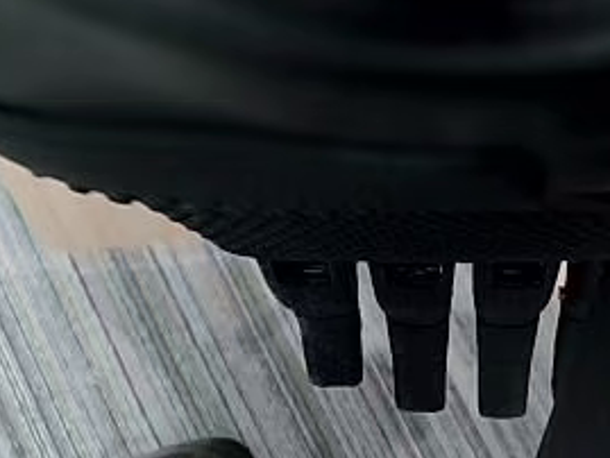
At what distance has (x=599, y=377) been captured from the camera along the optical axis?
61 millimetres

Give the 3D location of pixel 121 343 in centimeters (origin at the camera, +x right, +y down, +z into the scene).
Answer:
(-14.9, 9.8, 62.3)

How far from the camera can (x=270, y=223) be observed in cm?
9.5

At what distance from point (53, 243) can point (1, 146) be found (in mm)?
617

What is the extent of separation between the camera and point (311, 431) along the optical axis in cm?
58.5

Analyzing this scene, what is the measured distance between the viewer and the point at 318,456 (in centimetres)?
57.5

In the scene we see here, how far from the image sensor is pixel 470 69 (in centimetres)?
5.2

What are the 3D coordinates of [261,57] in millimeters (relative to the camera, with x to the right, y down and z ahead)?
(-3, -12, 56)

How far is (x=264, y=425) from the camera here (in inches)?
23.14

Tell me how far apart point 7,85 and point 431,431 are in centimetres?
56.4

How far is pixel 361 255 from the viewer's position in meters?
0.098

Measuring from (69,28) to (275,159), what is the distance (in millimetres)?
17

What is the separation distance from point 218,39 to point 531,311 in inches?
3.68

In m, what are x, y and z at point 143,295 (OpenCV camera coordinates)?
(-0.133, 0.060, 0.641)

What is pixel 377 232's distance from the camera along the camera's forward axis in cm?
9.2

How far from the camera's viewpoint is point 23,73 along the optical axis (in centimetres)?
6.3

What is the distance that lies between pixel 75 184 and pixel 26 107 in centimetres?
1.1
